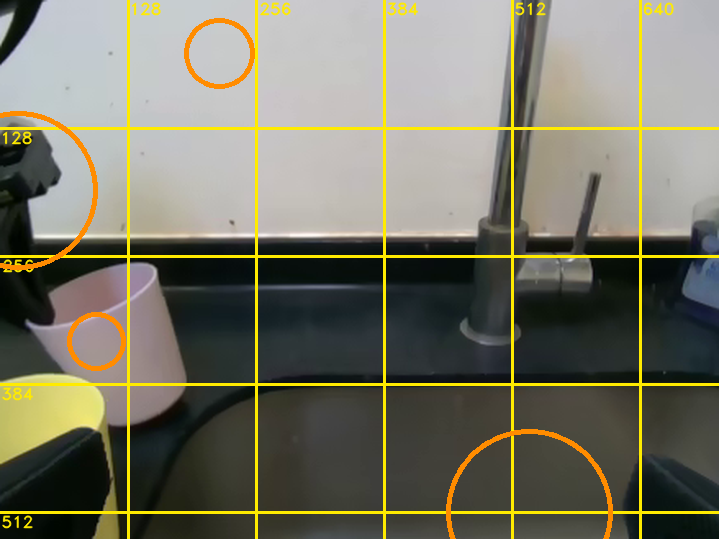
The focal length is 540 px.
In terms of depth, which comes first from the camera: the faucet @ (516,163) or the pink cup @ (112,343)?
pink cup

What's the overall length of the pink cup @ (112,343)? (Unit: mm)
95

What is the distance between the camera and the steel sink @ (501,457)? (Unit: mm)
416

